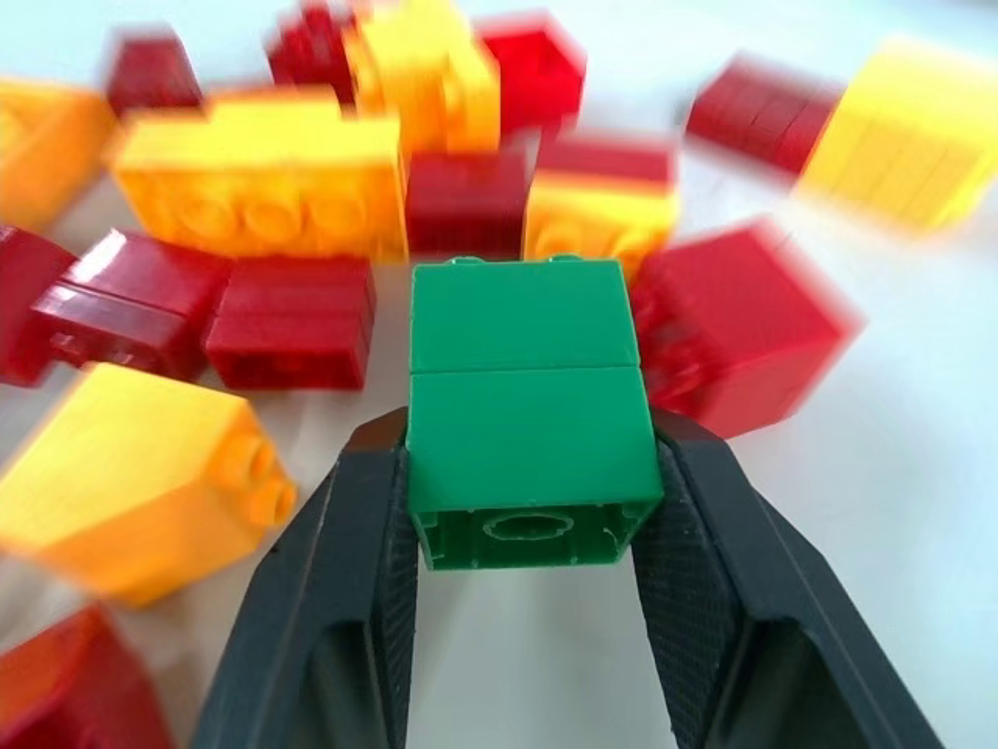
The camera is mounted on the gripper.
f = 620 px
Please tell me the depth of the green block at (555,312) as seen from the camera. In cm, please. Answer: 9.1 centimeters from the camera.
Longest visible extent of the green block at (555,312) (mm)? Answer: It comes to about 32 millimeters.
